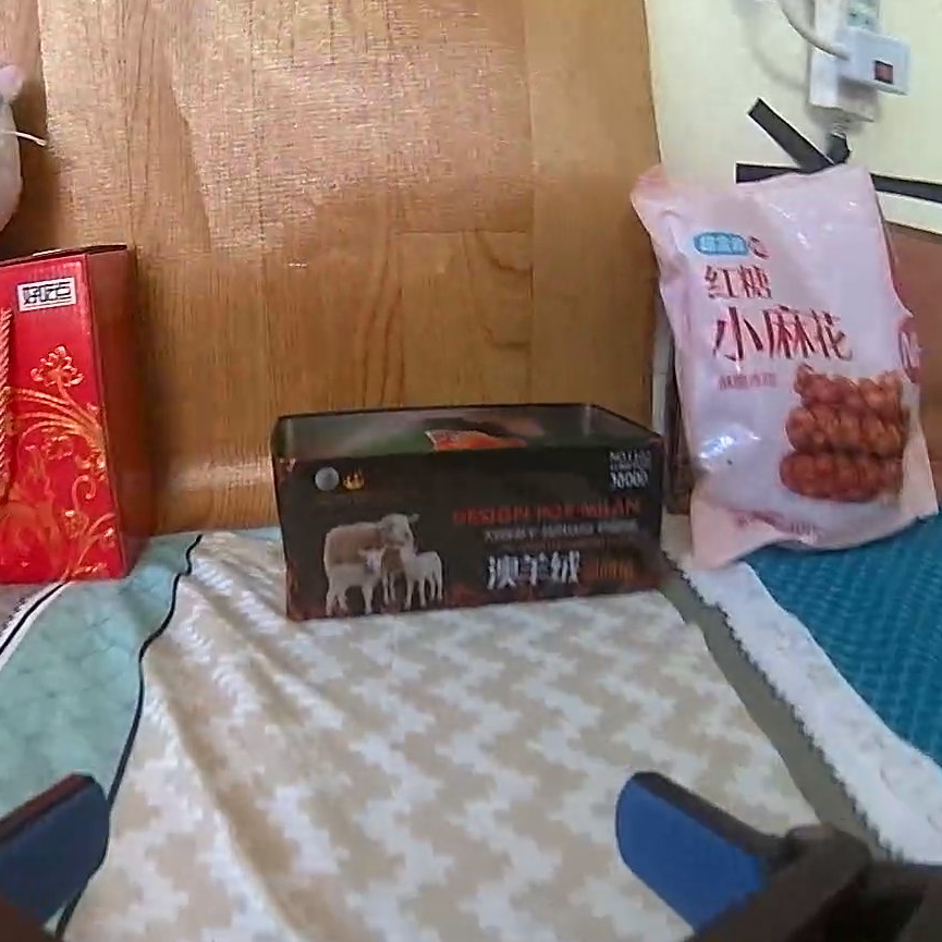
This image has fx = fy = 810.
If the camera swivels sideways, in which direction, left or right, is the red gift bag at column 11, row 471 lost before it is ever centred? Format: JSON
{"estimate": "right"}
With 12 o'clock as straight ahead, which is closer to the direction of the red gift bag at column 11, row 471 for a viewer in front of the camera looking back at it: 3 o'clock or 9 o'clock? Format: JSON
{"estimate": "3 o'clock"}
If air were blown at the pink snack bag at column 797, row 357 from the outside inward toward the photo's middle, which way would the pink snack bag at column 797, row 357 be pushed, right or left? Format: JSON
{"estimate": "left"}
